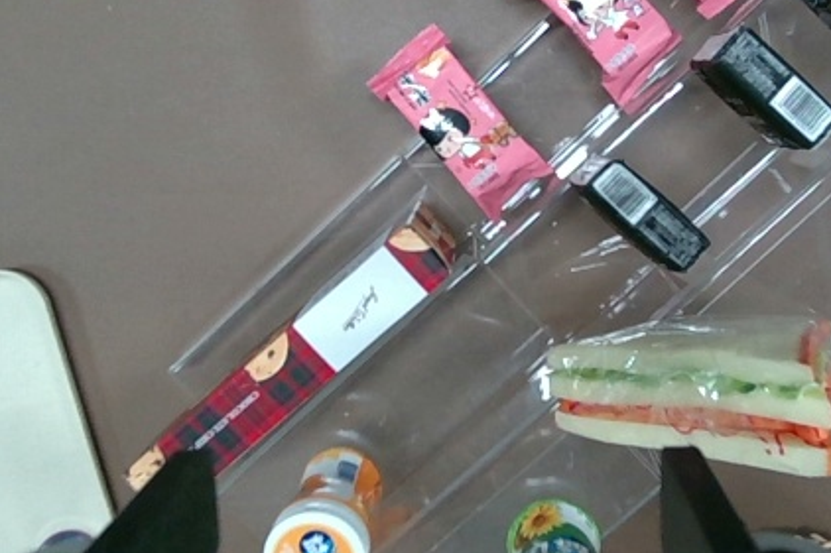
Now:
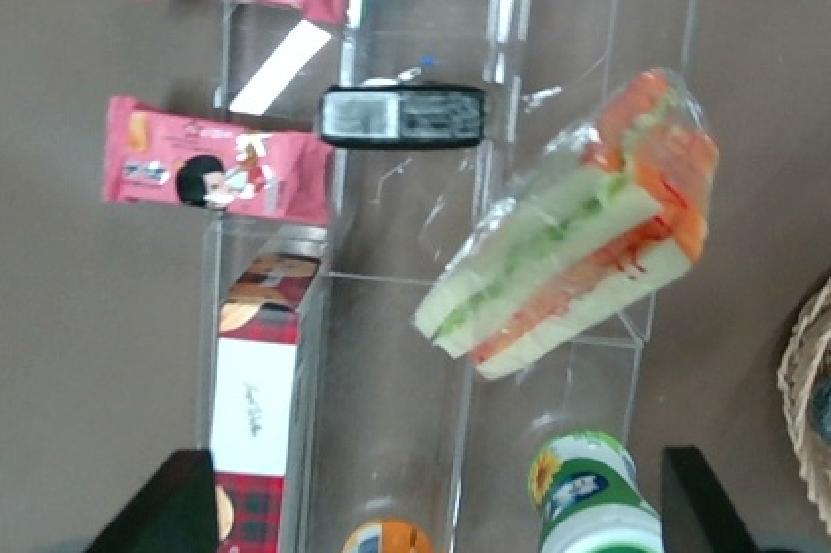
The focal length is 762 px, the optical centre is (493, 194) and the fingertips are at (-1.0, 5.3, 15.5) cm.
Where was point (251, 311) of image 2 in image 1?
[420, 246]
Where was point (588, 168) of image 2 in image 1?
[804, 368]
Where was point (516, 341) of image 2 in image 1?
[621, 422]
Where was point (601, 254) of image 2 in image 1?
[760, 421]
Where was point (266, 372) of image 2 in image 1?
[393, 295]
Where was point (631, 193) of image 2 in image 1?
[820, 404]
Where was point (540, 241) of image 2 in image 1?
[722, 380]
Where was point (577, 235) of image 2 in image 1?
[756, 398]
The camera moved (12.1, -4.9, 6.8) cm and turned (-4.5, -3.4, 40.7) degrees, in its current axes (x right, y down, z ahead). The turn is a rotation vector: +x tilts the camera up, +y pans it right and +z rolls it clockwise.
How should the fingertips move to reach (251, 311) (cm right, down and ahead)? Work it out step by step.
Same point in image 1: (420, 246)
Lens distortion: small
With the camera's turn undone = (420, 246) rotated by (4.5, 3.4, -40.7) degrees = (493, 210)
Parallax in x = 493 - 251 = 242 px
Pixels from centre = 493 - 493 = 0 px
Depth = (focal length * move right - pixels from centre * move ahead) / parallax = (762 * 12.1 - 0 * 6.8) / 242 = (9220.2 - 0) / 242 = 9220.2 / 242 = 38.1 cm
Right of the camera = (x - centre x) * depth / focal length = (251 - 493) * 38.1 / 762 = -12.1 cm
Down from the camera = (y - centre y) * depth / focal length = (311 - 194) * 38.1 / 762 = 5.8 cm
Offset = (right, down, depth) - fingertips = (-12.1, 5.8, 38.1) - (-1.0, 5.3, 15.5) = (-11.1, 0.5, 22.6) cm
Between the fingers? no
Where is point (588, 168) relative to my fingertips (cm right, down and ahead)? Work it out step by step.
Same point in image 1: (804, 368)
Lens distortion: small
With the camera's turn undone = (804, 368) rotated by (4.5, 3.4, -40.7) degrees = (873, 50)
Parallax in x = 873 - 588 = 285 px
Pixels from centre = 873 - 493 = 380 px
Depth = (focal length * move right - pixels from centre * move ahead) / parallax = (762 * 12.1 - 380 * 6.8) / 285 = (9220.2 - 2584) / 285 = 6636.2 / 285 = 23.3 cm
Right of the camera = (x - centre x) * depth / focal length = (588 - 493) * 23.3 / 762 = 2.9 cm
Down from the camera = (y - centre y) * depth / focal length = (168 - 194) * 23.3 / 762 = -0.8 cm
Offset = (right, down, depth) - fingertips = (2.9, -0.8, 23.3) - (-1.0, 5.3, 15.5) = (3.9, -6.1, 7.8) cm
Between the fingers? no
